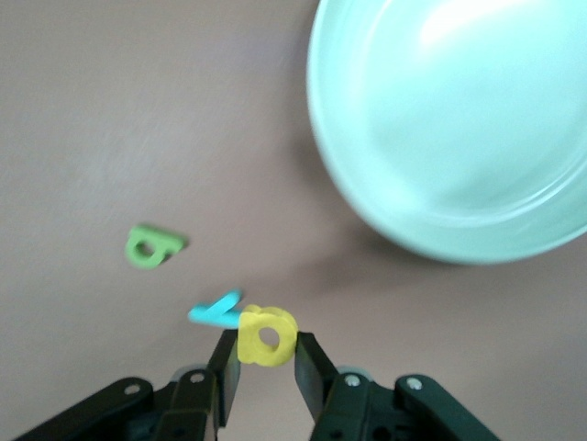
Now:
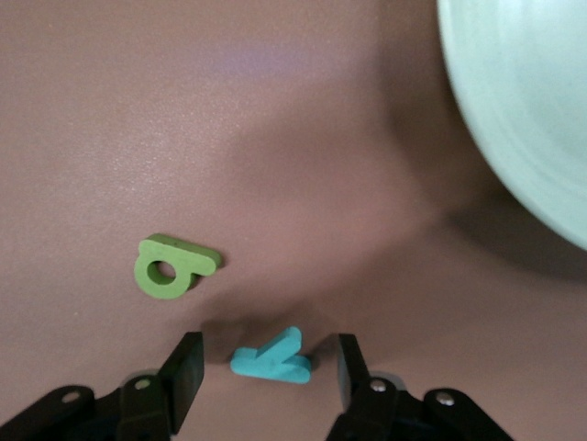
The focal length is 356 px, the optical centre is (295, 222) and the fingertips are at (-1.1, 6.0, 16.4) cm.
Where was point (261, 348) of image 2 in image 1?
[209, 304]
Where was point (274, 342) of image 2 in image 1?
[218, 299]
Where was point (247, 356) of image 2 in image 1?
[199, 310]
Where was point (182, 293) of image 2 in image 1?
[156, 265]
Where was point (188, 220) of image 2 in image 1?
[164, 213]
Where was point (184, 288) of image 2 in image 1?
[159, 262]
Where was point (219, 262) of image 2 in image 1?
[183, 243]
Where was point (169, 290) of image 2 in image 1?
[148, 263]
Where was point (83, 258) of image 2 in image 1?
[89, 239]
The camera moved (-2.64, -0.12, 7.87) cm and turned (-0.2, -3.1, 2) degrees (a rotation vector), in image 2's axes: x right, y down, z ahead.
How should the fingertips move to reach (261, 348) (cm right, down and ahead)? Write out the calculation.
Match in image 1: (209, 304)
Lens distortion: small
Corrected for the turn = (209, 304) rotated by (0.2, 3.1, -2) degrees = (232, 304)
Shift in y = 304 - 348 = -44 px
Pixels from centre = 304 - 222 = 82 px
Depth = (focal length × move down - pixels from centre × move ahead) / shift = (356 × (-0.12) - 82 × 7.87) / (-44) = (-42.72 - 645.34) / (-44) = -688.06 / (-44) = 15.6 cm
Right of the camera = (x - centre x) × depth / focal length = (261 - 295) × 15.6 / 356 = -1.5 cm
Down from the camera = (y - centre y) × depth / focal length = (348 - 222) × 15.6 / 356 = 5.5 cm
Offset = (right, down, depth) - fingertips = (-1.5, 5.5, 15.6) - (-1.1, 6.0, 16.4) = (-0.4, -0.5, -0.8) cm
Would the fingertips close on that exact spot? yes
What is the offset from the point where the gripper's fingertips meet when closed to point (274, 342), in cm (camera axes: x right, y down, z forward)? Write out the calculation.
Match in image 1: (218, 299)
Lens distortion: small
Corrected for the turn = (218, 299) rotated by (0.2, 3.1, -2) degrees = (241, 299)
Shift in y = 299 - 342 = -43 px
Pixels from centre = 299 - 222 = 77 px
Depth = (focal length × move down - pixels from centre × move ahead) / shift = (356 × (-0.12) - 77 × 7.87) / (-43) = (-42.72 - 605.99) / (-43) = -648.71 / (-43) = 15.1 cm
Right of the camera = (x - centre x) × depth / focal length = (274 - 295) × 15.1 / 356 = -0.9 cm
Down from the camera = (y - centre y) × depth / focal length = (342 - 222) × 15.1 / 356 = 5.1 cm
Offset = (right, down, depth) - fingertips = (-0.9, 5.1, 15.1) - (-1.1, 6.0, 16.4) = (0.2, -0.9, -1.3) cm
Would the fingertips close on that exact spot? maybe
